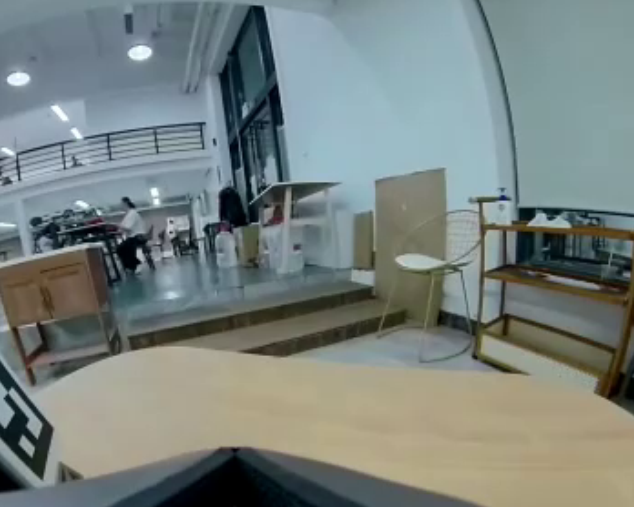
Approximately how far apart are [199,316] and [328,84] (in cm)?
236.1

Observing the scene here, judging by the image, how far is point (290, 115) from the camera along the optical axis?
3.242m

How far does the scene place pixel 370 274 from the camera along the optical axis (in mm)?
2300

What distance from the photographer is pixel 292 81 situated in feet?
9.994

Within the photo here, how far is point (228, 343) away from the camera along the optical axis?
1387 millimetres

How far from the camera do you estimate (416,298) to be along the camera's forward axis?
1900mm

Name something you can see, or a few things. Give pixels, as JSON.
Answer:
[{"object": "shelf rack", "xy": [594, 294]}]

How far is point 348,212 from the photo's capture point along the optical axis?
2.536 metres

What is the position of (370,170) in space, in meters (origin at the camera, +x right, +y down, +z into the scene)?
(0.437, -0.661, 2.299)

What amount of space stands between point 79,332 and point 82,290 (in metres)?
0.512

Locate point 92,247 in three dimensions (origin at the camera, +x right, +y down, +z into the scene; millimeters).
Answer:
(-1206, -91, 1196)

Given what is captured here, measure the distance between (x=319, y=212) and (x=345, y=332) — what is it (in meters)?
1.527

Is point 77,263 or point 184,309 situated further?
point 184,309

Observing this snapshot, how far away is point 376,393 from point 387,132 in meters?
2.090

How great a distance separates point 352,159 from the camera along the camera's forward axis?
2471mm

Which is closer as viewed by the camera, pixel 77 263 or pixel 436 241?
pixel 77 263

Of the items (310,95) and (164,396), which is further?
(310,95)

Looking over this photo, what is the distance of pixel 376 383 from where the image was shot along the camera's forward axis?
39.8cm
